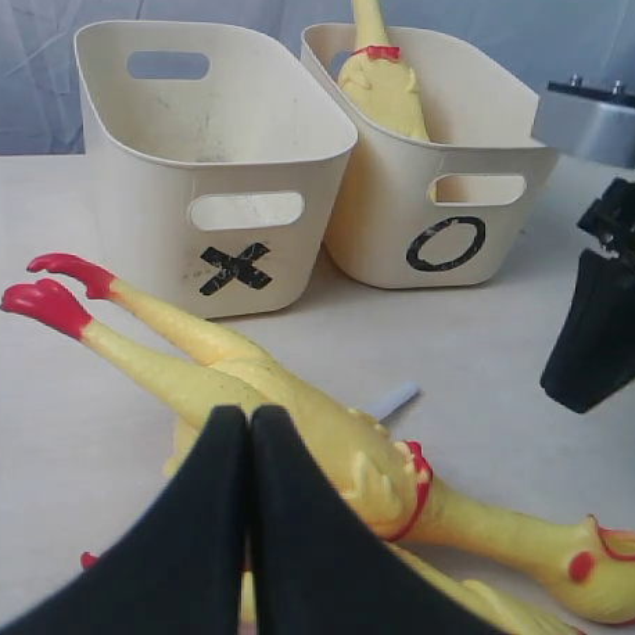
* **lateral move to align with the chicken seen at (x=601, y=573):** 175 mm right
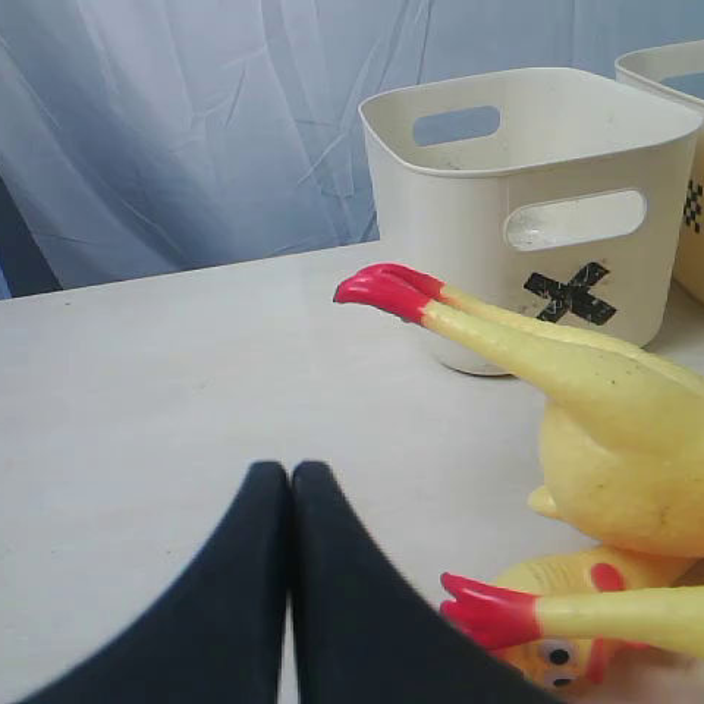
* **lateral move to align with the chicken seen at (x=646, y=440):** 129 mm right
